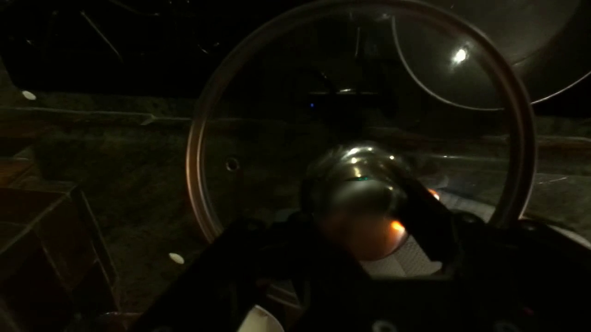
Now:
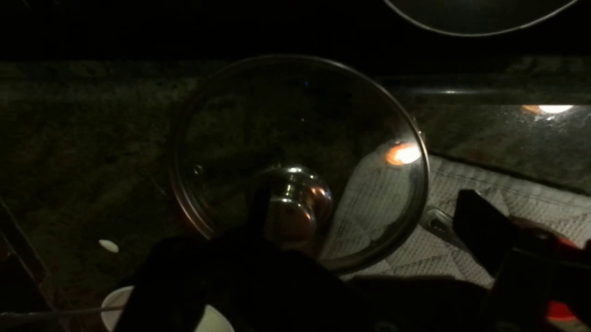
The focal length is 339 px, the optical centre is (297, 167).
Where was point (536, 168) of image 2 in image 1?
[530, 218]
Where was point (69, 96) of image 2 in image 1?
[169, 144]
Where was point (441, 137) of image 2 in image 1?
[458, 191]
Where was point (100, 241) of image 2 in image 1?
[170, 254]
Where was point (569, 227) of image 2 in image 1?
hidden
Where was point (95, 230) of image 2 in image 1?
[167, 245]
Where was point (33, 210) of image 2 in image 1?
[118, 226]
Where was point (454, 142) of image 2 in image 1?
[467, 195]
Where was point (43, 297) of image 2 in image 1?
[113, 297]
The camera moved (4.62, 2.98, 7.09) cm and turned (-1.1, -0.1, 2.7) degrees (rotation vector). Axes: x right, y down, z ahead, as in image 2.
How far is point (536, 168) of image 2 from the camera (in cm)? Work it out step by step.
Same point in image 1: (530, 218)
Lens distortion: small
Corrected for the turn = (530, 218) rotated by (1.1, 0.1, -2.7) degrees = (532, 200)
Parallax in y = 200 - 168 = 32 px
Pixels from centre = 200 - 167 = 33 px
Depth = (focal length * move down - pixels from centre * move ahead) / parallax = (339 * 2.98 - 33 * 7.09) / 32 = (1010.22 - 233.97) / 32 = 776.25 / 32 = 24.3 cm
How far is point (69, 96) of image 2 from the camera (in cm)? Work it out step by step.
Same point in image 1: (169, 144)
Lens distortion: small
Corrected for the turn = (169, 144) rotated by (1.1, 0.1, -2.7) degrees = (168, 144)
Parallax in x = 168 - 69 = 99 px
Pixels from centre = 168 - 297 = -129 px
Depth = (focal length * move right - pixels from centre * move ahead) / parallax = (339 * 4.62 - (-129) * 7.09) / 99 = (1566.18 - (-914.61)) / 99 = 2480.79 / 99 = 25.1 cm
